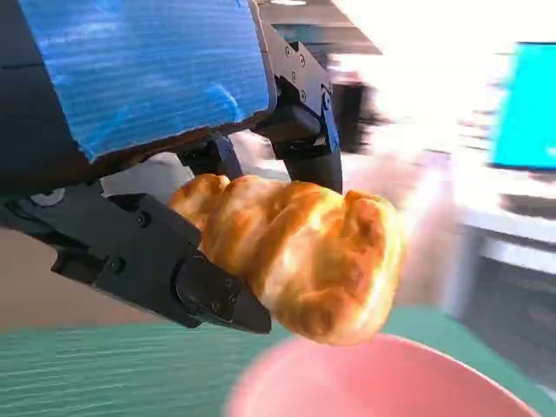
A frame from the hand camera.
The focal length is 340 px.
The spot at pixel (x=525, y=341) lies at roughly 915 mm from the camera.
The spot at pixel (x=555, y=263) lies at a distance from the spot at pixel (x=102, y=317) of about 992 mm.
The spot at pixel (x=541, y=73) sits 869 mm from the camera.
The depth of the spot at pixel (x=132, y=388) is 308 mm.
